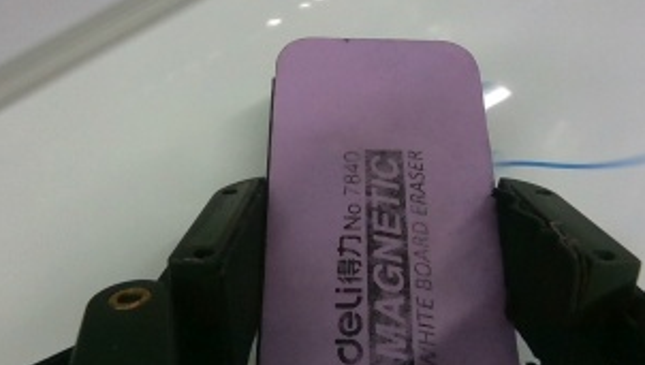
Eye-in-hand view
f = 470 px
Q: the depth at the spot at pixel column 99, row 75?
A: ~0.162 m
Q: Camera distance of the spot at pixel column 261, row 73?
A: ~0.155 m
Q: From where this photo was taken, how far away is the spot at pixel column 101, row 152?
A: ~0.150 m
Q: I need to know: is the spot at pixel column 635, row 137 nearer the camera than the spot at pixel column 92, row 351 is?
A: no
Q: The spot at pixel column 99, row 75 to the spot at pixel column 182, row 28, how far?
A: ~0.033 m
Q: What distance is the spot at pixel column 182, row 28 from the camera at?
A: ~0.167 m
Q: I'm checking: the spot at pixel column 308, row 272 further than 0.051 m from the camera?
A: yes
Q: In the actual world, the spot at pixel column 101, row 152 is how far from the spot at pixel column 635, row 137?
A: ~0.163 m
